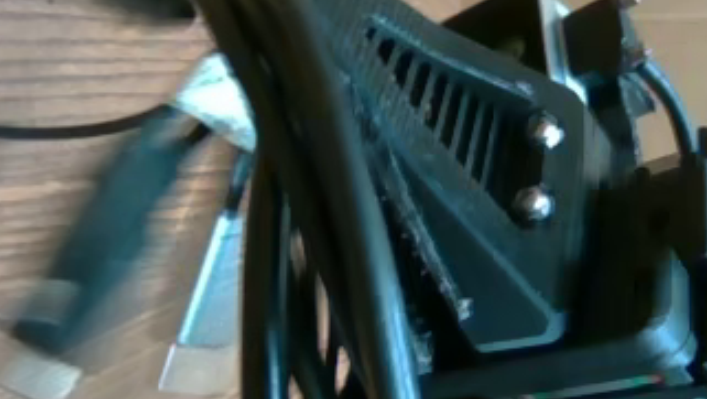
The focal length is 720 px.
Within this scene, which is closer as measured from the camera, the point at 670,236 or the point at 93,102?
the point at 670,236

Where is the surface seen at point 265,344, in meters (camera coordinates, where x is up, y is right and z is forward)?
(-0.019, -0.011, 0.091)

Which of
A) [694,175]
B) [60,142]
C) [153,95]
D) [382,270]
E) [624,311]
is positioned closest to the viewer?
[382,270]

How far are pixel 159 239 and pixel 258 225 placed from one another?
0.376m

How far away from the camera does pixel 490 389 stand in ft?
0.445

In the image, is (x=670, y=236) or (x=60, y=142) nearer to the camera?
(x=670, y=236)

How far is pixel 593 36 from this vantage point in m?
0.200

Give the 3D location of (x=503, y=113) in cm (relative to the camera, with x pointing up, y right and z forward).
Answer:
(1.8, 3.1, 14.8)

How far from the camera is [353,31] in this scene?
0.413 ft

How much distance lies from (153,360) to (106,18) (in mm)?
201

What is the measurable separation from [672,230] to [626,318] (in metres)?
0.027

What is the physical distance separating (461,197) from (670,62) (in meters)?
0.791

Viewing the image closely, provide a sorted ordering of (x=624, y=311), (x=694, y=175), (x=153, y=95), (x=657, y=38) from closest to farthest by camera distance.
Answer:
(x=624, y=311) < (x=694, y=175) < (x=153, y=95) < (x=657, y=38)

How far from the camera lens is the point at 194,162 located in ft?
1.575

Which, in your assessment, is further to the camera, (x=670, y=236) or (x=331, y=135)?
(x=670, y=236)

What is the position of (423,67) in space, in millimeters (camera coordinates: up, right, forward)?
(25, 14, 139)

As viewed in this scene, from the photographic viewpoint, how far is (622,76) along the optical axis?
0.195m

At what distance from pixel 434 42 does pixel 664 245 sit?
0.062m

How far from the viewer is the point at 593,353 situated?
12.6 centimetres

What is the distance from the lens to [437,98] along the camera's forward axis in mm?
139

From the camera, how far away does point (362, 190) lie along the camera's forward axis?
0.088 metres

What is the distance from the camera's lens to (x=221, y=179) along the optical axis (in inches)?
19.92
